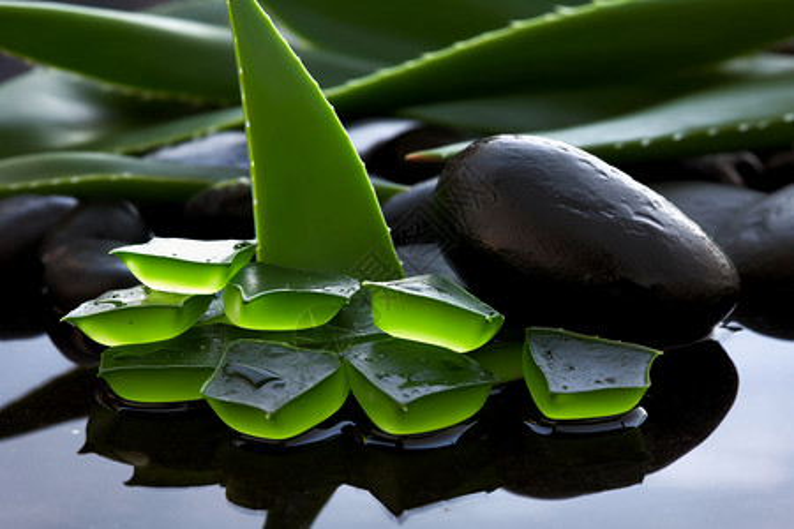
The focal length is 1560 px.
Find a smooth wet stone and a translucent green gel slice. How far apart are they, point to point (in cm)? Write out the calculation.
Smooth wet stone: pixel (579, 245), depth ≈ 40.5 cm
Translucent green gel slice: pixel (415, 385), depth ≈ 37.1 cm
Gap across the image ≈ 5.4 cm
Depth gap = 40.5 − 37.1 = 3.4 cm
Total distance = √(gap across the image² + depth gap²) = √(5.4² + 3.4²) = 6.4 cm
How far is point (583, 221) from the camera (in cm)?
40.7
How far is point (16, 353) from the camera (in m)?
0.450
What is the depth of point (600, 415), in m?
0.383
